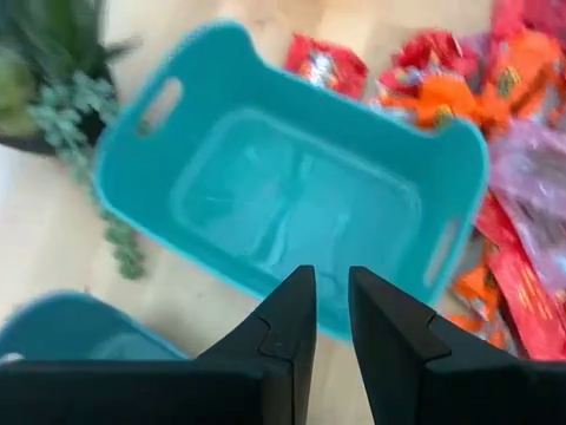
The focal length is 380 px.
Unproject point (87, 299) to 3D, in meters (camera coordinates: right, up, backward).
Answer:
(-0.102, -0.045, -0.204)

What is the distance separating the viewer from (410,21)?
336 mm

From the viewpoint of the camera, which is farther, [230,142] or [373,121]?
[230,142]

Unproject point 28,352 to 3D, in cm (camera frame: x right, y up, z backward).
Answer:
(-14.0, -7.7, -21.7)

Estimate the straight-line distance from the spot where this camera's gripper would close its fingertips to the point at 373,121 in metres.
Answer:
0.174

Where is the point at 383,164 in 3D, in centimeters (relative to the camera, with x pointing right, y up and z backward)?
(7.6, 3.6, -28.4)

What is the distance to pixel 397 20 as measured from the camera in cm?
33.7

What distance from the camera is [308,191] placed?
29.0cm

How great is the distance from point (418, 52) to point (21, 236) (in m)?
0.338

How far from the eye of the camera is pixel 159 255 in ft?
0.945

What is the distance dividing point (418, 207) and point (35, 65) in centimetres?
28.0

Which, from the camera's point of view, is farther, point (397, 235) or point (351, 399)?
point (397, 235)

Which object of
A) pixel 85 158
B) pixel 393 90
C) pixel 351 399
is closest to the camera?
pixel 351 399

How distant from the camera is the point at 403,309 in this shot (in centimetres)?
7.4

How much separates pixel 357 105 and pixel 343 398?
7.61 inches

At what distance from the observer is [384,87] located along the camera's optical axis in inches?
11.59

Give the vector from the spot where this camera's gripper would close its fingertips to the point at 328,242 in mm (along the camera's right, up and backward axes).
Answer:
(17, -2, -168)

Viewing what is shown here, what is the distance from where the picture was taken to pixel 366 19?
340 millimetres

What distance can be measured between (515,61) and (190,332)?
0.311m

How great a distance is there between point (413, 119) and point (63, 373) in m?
0.286

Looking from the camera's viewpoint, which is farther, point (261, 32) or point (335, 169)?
point (261, 32)

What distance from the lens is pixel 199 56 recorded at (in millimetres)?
258

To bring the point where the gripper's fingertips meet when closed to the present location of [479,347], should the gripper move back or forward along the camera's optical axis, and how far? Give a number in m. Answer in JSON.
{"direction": "back", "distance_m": 0.050}

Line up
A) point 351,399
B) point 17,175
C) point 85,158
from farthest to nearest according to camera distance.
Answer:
point 17,175 → point 85,158 → point 351,399

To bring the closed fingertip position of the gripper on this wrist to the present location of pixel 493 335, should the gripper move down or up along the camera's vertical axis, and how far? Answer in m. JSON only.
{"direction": "down", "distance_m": 0.058}

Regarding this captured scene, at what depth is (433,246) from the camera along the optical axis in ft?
0.749

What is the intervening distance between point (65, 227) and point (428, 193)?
0.274m
